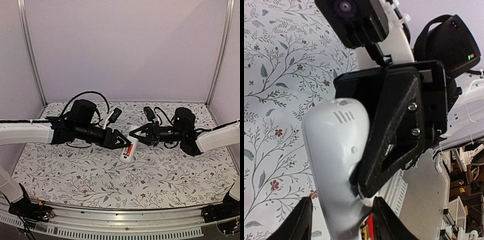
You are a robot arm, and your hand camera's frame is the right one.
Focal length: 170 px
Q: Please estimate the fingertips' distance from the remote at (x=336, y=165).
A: approx. 1.4 in
